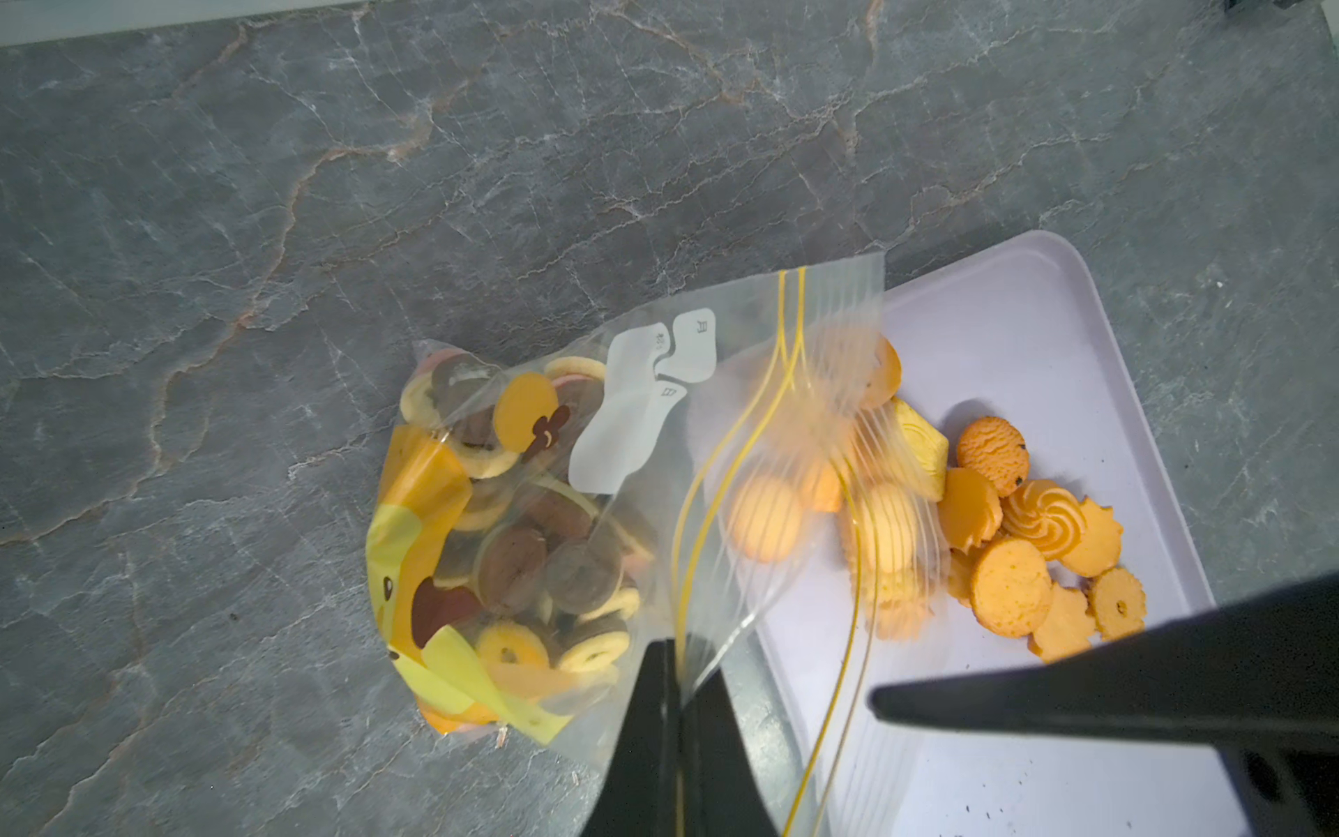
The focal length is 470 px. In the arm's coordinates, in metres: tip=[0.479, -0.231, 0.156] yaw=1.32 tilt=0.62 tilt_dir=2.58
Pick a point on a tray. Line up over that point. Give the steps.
Tray: at (997, 329)
Going straight down, the gripper lands at: (630, 580)
Gap right in the image ≈ 0.225 m
Gap up in the image ≈ 0.114 m
Image right, in the arm's axes = (cos(yaw), sin(yaw)) = (cos(1.32), sin(1.32)) = (0.248, 0.969)
Image up, in the arm's axes = (-sin(yaw), cos(yaw)) = (-0.969, 0.248)
Move = gap right × image right + gap up × image up = 0.225 × (0.248, 0.969) + 0.114 × (-0.969, 0.248) = (-0.055, 0.246) m
Target = tip + move = (0.479, -0.231) + (-0.055, 0.246) = (0.424, 0.015) m
Distance to move = √((-0.055)² + 0.246²) = 0.252 m
Already lined up (within 0.02 m)? 0.252 ≥ 0.02, so no
